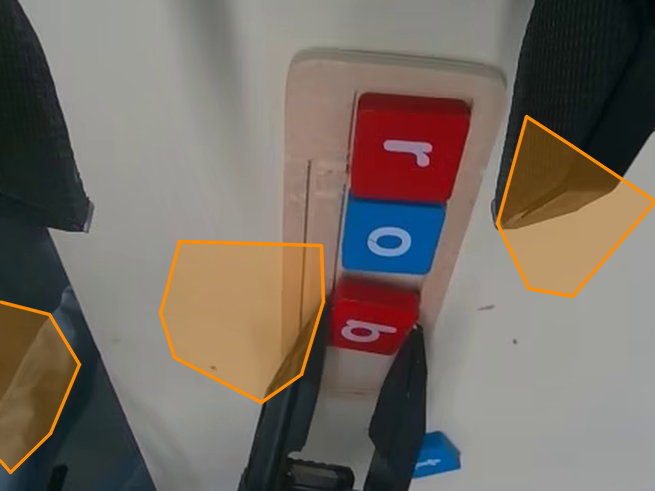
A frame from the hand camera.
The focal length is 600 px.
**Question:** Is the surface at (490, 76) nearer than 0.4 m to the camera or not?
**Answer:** yes

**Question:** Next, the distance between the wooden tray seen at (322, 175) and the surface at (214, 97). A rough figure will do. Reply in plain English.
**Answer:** roughly 0.04 m

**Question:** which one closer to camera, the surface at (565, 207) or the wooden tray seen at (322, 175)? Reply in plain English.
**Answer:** The surface at (565, 207) is closer.

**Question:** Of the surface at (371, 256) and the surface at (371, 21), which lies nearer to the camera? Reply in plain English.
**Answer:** Going with the surface at (371, 21).

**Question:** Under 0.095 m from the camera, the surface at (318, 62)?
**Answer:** no

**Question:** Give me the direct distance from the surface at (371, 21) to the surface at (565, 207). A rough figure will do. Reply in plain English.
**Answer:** Around 0.09 m.

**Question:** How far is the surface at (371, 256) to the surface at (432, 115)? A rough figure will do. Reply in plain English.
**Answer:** I'd say 0.06 m.

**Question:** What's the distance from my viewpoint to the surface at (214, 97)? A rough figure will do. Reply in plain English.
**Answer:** The depth is 0.17 m.

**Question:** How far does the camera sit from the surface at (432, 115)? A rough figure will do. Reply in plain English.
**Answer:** The surface at (432, 115) sits about 0.16 m away.

